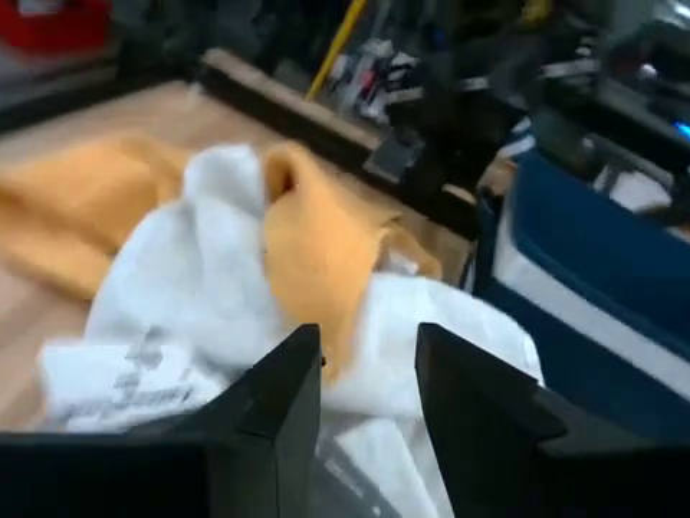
From where this photo was taken, how far away is pixel (541,282)? A rough figure will do.
34 cm
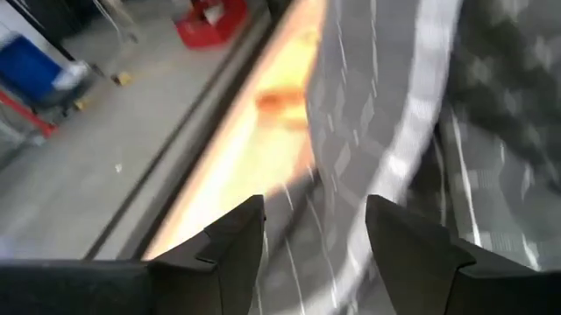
From where this photo was taken, how far away is pixel (161,231)? A rough figure will do.
34 cm
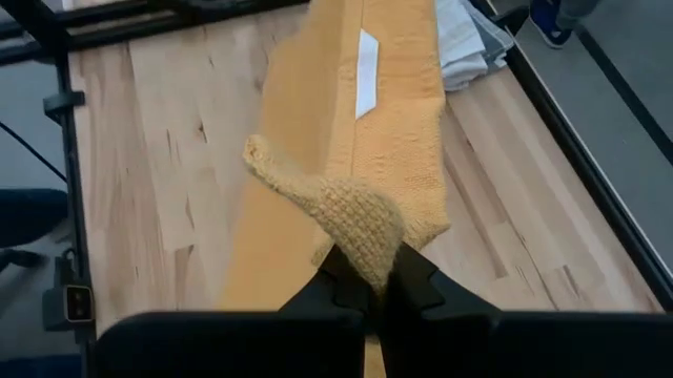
From where this photo was taken, how far away is pixel (568,275)? A rough figure will do.
48 cm
